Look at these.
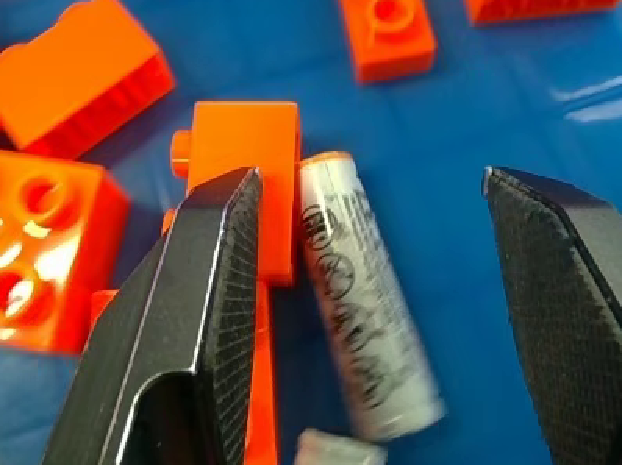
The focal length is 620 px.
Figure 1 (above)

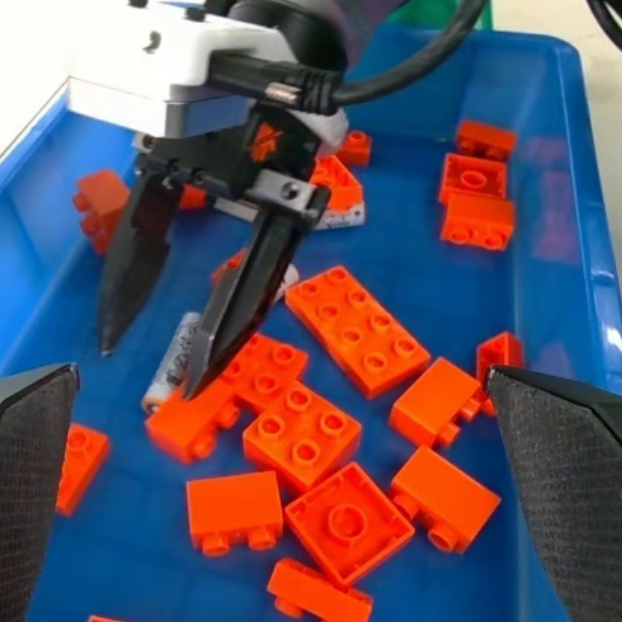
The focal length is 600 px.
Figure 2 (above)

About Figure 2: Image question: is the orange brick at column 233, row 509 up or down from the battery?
down

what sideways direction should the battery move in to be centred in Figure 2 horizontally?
right

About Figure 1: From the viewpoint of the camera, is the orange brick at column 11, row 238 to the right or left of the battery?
left

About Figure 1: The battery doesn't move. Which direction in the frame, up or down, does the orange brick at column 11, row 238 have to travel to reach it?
down

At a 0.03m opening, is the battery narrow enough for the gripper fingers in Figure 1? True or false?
true

